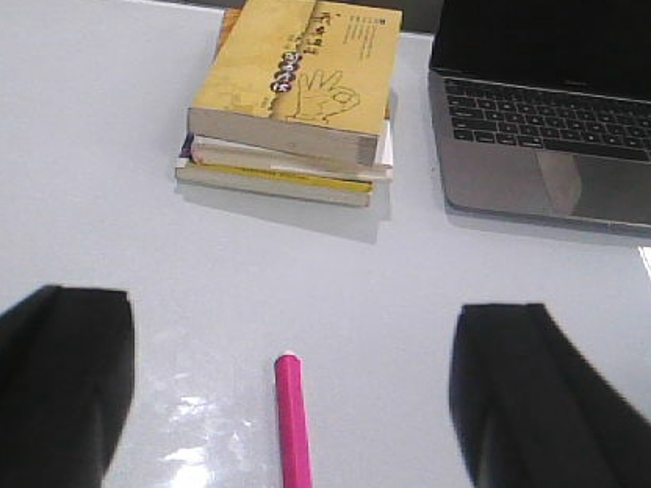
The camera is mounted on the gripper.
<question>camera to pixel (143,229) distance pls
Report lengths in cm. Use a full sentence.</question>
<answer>Pixel (143,229) appears at a camera distance of 55.1 centimetres.</answer>
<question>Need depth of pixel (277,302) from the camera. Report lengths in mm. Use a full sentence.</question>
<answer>The camera is separated from pixel (277,302) by 519 millimetres.</answer>
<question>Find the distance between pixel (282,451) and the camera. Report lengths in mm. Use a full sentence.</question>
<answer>The distance between the lens and pixel (282,451) is 434 millimetres.</answer>
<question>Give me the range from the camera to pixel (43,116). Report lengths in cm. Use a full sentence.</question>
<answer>In this image, the depth of pixel (43,116) is roughly 63.2 centimetres.</answer>
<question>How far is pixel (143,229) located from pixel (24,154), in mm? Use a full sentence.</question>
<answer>The vector from pixel (143,229) to pixel (24,154) has a length of 127 millimetres.</answer>
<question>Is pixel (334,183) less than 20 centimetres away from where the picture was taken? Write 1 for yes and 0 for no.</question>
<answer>0</answer>
